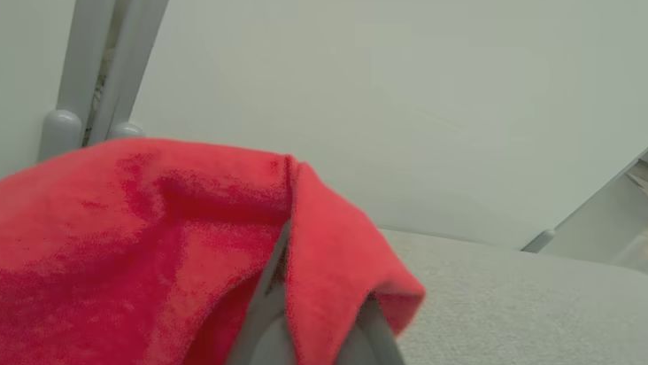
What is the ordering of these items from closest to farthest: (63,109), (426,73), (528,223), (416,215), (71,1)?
1. (71,1)
2. (63,109)
3. (426,73)
4. (416,215)
5. (528,223)

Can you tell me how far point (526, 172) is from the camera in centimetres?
85.7

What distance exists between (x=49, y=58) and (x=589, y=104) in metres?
0.82

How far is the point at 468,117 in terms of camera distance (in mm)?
703

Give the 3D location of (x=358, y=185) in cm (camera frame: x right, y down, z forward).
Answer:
(5.8, 0.6, 73.5)

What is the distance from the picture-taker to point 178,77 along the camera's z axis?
0.50m

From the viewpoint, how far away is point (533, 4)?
23.44 inches

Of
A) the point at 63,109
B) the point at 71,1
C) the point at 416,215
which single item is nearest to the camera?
the point at 71,1

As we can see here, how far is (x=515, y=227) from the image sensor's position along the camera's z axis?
39.23 inches

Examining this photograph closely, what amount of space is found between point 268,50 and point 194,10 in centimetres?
9.7

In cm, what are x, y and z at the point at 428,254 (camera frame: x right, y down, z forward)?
(9.6, 6.7, 40.3)

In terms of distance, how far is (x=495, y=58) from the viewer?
0.64 metres

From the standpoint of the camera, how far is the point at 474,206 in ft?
2.91

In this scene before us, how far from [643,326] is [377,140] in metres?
0.41

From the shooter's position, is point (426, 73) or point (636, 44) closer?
point (426, 73)

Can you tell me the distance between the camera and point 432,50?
1.949 ft

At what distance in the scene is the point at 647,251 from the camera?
2.51 meters

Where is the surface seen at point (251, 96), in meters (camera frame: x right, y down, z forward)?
(-0.092, -0.109, 0.552)

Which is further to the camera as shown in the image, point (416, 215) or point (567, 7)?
point (416, 215)

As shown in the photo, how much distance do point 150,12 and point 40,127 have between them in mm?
191

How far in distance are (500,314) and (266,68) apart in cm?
37.1

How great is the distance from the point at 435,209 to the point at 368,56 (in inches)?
15.34
